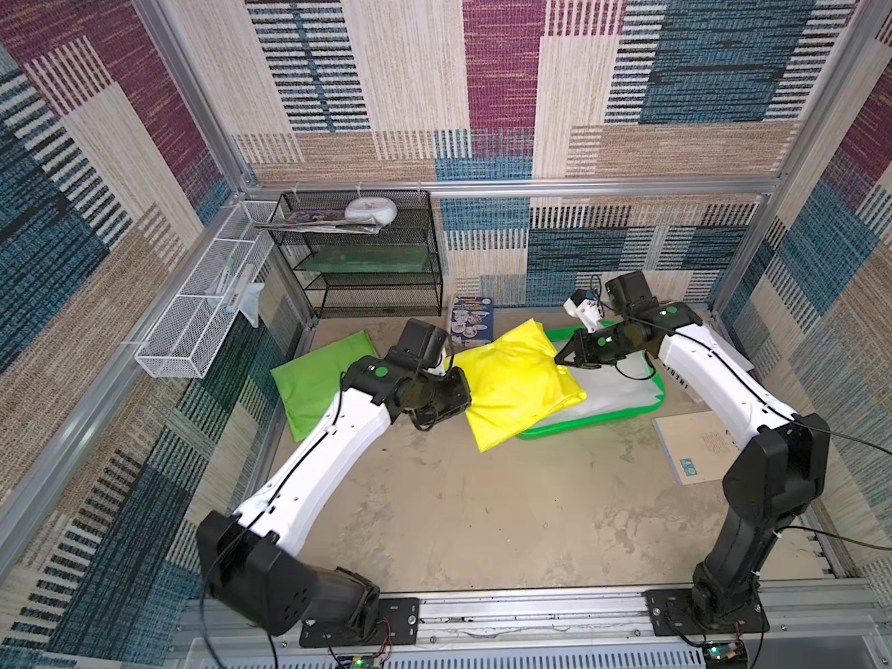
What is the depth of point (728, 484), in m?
0.53
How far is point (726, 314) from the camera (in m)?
1.22
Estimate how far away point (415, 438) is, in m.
0.97
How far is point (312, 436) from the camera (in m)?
0.47
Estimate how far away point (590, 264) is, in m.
1.17
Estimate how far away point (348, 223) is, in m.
0.81
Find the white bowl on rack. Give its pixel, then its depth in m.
(382, 210), 0.901 m
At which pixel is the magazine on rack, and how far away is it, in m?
(309, 221), 0.939 m
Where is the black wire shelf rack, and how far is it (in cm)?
(361, 253), 108.0 cm
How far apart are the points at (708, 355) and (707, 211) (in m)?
0.63
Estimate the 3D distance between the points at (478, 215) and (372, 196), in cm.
25.0
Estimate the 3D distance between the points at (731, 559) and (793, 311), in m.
0.62
